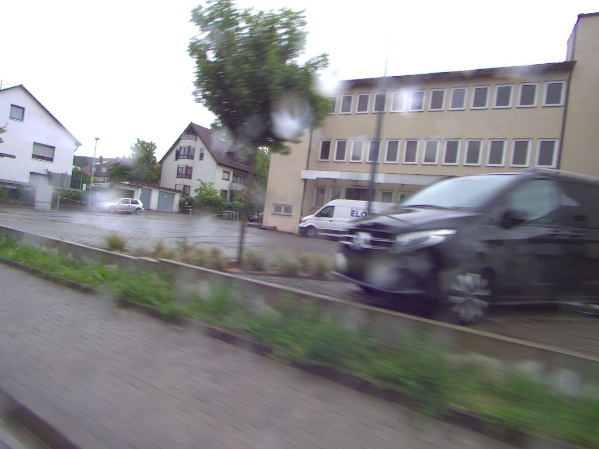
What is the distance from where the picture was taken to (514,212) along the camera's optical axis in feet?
14.4

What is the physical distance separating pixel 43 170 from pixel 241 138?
118ft

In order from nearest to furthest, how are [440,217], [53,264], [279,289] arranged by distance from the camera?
1. [440,217]
2. [279,289]
3. [53,264]

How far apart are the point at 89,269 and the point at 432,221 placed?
5.42 metres

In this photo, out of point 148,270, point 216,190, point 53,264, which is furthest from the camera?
point 216,190

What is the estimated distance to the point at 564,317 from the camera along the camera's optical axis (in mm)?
5416

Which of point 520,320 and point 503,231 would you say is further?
point 520,320

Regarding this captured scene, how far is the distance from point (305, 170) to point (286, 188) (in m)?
1.86

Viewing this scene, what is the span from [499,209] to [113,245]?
643 cm

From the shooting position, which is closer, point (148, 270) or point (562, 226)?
point (562, 226)

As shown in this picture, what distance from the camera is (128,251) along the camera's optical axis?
24.2 ft

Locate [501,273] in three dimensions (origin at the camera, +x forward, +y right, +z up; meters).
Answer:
(4.13, 2.21, -0.52)

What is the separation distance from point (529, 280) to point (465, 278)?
974 millimetres

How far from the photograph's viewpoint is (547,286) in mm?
4684

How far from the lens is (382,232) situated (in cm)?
438

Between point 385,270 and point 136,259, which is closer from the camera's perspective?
point 385,270

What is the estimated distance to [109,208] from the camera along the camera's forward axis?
30982 millimetres

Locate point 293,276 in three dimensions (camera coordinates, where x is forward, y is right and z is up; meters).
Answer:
(6.29, -0.10, -0.86)

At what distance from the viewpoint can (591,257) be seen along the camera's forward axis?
4866 mm

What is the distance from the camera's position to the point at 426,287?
12.9 feet

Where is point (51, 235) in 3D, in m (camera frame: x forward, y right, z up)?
(8.71, -6.03, -0.26)

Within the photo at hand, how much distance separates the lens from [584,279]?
4.66 metres

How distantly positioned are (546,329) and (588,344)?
464mm
